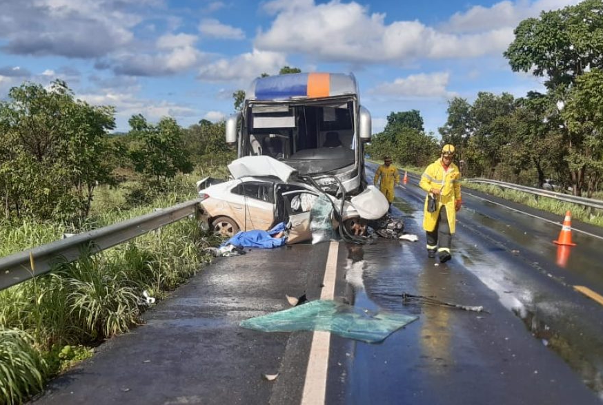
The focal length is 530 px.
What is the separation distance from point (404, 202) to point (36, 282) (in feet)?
51.8

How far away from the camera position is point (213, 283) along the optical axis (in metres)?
6.89

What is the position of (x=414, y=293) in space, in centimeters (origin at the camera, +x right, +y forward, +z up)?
(138, 643, -110)

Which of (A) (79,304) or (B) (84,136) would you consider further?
(B) (84,136)

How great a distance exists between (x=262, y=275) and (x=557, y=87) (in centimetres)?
2407

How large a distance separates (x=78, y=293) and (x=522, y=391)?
12.5 feet

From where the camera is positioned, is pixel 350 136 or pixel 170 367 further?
pixel 350 136

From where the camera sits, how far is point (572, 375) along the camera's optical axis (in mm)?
4000

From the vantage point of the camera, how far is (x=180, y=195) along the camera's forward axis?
541 inches

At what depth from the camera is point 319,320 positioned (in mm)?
5195

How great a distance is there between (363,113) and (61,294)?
8.66 meters

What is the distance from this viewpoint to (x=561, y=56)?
25.7 meters

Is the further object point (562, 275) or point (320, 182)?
point (320, 182)

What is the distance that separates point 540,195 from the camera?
20.4m

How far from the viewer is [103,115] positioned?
14078 mm

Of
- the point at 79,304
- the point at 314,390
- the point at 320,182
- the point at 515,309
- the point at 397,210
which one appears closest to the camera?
the point at 314,390

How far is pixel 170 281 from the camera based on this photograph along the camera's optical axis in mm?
6750

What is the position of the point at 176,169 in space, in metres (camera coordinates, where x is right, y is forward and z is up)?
(-4.39, 18.56, 1.15)

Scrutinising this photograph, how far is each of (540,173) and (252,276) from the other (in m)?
30.6

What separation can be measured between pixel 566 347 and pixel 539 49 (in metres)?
24.4

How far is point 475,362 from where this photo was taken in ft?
13.8

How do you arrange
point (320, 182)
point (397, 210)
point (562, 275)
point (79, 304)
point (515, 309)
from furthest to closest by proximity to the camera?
point (397, 210) → point (320, 182) → point (562, 275) → point (515, 309) → point (79, 304)

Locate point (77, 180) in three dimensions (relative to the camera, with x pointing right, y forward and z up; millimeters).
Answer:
(-5505, 13008, 535)
